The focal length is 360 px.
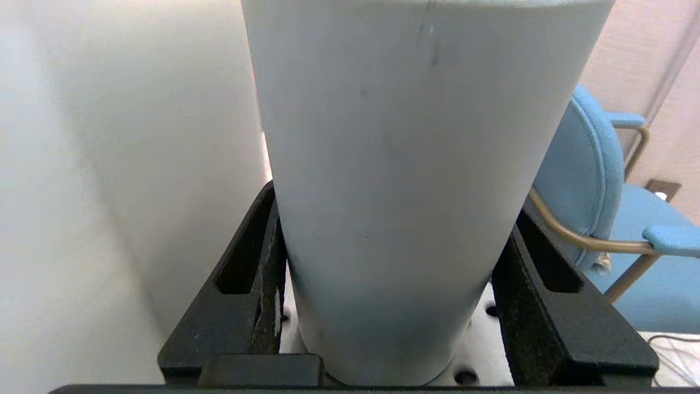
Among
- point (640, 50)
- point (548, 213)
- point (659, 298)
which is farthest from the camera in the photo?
point (640, 50)

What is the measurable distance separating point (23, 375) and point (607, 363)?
136 millimetres

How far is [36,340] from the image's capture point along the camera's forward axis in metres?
0.09

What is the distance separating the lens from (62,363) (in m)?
0.10

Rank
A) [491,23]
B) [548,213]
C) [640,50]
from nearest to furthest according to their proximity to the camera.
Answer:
[491,23]
[548,213]
[640,50]

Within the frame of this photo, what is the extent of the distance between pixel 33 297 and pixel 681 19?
4.119ft

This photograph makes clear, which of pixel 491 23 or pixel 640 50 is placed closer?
pixel 491 23

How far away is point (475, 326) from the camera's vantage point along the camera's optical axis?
14.9 centimetres

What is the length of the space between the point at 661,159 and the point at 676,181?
100mm

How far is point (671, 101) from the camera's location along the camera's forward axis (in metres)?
0.96

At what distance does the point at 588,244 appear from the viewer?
1.711 ft

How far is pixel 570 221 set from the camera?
0.54 metres

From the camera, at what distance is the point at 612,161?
17.99 inches

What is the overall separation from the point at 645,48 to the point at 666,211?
0.44 m

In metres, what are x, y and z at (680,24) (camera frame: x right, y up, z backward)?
(0.805, 0.431, -0.861)

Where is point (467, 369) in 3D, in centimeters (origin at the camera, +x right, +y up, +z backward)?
(4.5, -6.3, -13.4)

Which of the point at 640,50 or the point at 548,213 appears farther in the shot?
the point at 640,50

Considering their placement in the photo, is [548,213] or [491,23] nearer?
[491,23]

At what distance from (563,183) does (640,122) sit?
0.63 meters

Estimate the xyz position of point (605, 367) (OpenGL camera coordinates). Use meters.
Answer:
(0.050, -0.032, -0.069)

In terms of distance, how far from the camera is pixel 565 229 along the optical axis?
1.782 feet

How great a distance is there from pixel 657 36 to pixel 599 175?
0.71 m

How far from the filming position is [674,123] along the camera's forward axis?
993 millimetres
